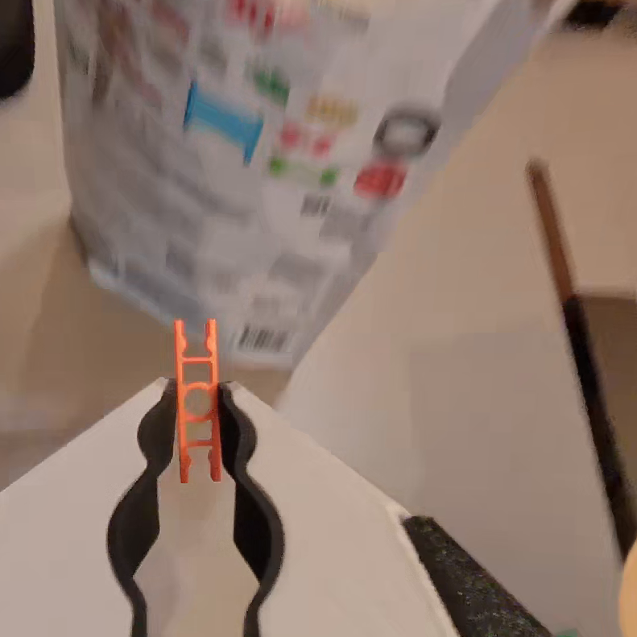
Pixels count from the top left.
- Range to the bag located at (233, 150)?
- 28.8 centimetres
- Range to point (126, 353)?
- 39.4 centimetres
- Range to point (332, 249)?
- 33.3 centimetres
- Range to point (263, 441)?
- 11.1 centimetres
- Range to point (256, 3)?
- 24.3 centimetres
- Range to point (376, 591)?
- 7.9 centimetres
